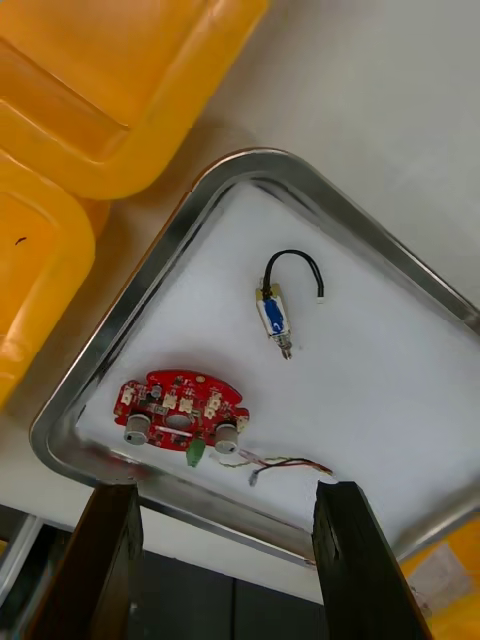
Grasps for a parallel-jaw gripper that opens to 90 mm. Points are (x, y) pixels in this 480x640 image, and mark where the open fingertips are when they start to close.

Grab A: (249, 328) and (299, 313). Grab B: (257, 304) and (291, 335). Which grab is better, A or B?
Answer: A

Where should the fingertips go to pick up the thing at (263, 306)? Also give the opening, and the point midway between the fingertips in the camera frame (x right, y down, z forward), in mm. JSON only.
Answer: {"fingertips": [[244, 322], [300, 309]], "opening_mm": 37, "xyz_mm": [27, 3, 250]}

